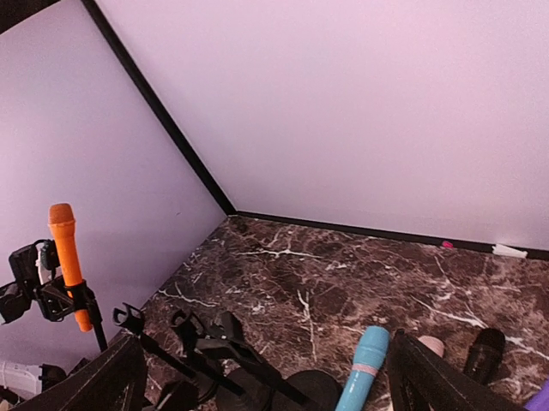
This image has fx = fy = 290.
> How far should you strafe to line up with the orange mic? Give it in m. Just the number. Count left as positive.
0.33
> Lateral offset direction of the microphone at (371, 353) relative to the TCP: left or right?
right
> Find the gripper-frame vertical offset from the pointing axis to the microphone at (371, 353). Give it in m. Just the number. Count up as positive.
-0.24
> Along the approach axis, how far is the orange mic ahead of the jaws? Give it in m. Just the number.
0.28
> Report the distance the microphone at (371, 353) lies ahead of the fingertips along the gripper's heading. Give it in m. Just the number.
0.17
